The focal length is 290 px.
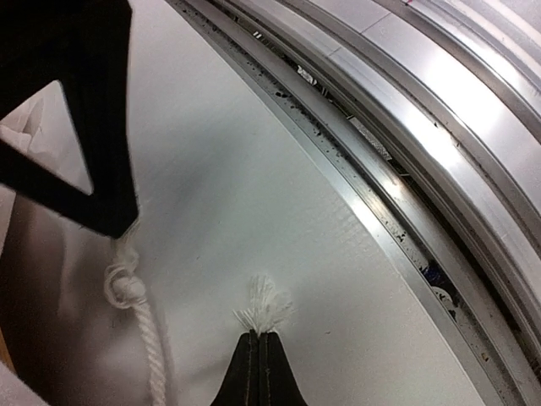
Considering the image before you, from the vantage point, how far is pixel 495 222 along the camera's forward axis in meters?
0.072

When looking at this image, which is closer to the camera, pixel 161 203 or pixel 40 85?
pixel 40 85

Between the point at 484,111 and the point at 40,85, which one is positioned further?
the point at 484,111

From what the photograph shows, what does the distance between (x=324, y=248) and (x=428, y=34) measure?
0.313 feet

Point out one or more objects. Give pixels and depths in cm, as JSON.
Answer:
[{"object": "metal rail", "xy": [439, 126], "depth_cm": 8.5}]

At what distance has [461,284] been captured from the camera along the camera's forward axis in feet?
0.265

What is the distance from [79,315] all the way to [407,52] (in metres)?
0.209

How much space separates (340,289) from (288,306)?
0.020 meters

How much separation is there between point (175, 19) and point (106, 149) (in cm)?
12.8

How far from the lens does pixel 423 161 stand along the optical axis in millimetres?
87

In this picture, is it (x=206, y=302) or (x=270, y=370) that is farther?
(x=206, y=302)

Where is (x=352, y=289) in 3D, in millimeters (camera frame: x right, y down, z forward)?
(31, 32, 93)

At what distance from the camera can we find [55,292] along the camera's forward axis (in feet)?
0.478

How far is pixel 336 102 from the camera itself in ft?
0.366

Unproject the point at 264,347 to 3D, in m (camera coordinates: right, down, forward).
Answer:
(0.001, 0.049, 0.086)

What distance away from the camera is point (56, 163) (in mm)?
172

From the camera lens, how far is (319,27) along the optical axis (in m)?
0.108

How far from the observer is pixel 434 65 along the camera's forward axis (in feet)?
0.285
